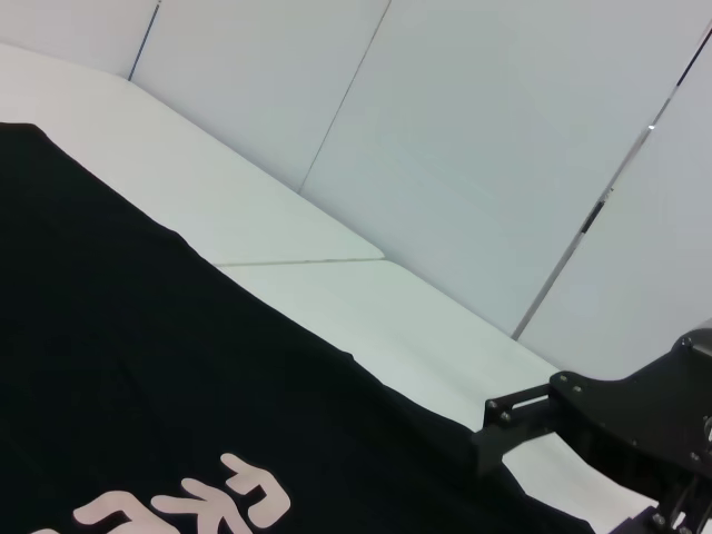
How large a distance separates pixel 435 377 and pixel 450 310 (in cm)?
23.4

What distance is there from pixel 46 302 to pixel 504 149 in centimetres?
61.3

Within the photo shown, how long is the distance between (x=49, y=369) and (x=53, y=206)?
221mm

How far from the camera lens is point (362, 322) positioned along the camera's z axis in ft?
2.157

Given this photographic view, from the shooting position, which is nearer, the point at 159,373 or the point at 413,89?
the point at 159,373

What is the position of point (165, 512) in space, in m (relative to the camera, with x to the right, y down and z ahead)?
(-0.082, 0.109, 0.308)

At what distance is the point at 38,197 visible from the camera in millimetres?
541

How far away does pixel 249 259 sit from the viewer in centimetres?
66.3

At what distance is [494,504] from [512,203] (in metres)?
0.491

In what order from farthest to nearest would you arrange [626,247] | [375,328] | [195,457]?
[626,247] > [375,328] > [195,457]

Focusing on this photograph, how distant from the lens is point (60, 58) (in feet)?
3.362

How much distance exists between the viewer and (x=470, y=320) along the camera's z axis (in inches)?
33.45

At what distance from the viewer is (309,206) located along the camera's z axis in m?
0.977

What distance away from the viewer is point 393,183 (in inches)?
36.92

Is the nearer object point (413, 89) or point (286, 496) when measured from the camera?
point (286, 496)

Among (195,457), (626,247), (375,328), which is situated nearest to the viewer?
(195,457)

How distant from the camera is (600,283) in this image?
2.694 ft

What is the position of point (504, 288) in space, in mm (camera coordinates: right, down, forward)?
(202, 22, 875)

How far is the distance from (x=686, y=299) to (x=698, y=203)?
0.110 m

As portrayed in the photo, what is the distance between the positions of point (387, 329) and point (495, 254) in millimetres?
267

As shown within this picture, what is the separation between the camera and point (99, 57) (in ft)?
3.532

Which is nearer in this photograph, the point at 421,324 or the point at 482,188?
the point at 421,324

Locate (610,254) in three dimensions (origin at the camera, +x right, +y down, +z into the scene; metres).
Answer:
(0.312, -0.021, 0.814)
